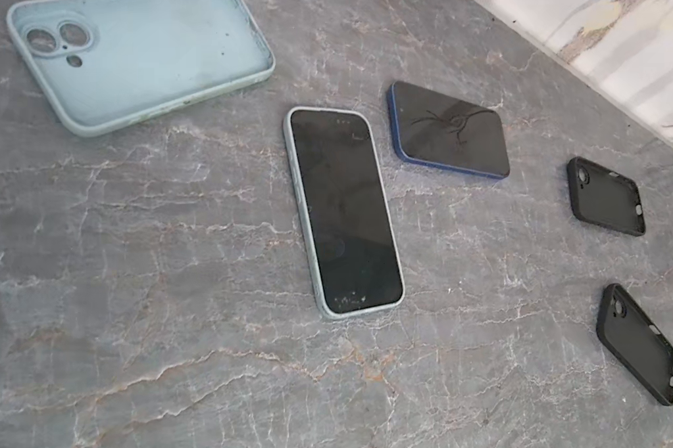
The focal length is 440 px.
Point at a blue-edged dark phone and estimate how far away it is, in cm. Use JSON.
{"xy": [447, 134], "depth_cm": 41.7}
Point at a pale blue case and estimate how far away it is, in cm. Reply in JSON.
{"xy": [175, 46], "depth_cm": 29.7}
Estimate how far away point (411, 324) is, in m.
0.35
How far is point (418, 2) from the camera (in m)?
0.45
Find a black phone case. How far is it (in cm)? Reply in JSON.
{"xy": [605, 197], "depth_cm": 55.3}
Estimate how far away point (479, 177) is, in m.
0.44
